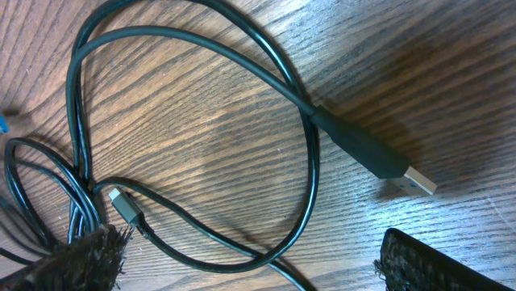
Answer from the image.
Find the depth of the flat USB plug at x=375, y=155.
Approximately 3.6 in
Does the hand's line of travel pass the small plug at x=123, y=204 at a distance of 2 in or less? Answer yes or no.
No
how far should the hand go to the side and up or down to be in front of the flat USB plug at x=375, y=155
Right 1.6 in, up 1.2 in
Forward distance along the approach axis, fingertips to the small plug at x=123, y=204?
Approximately 2.7 in
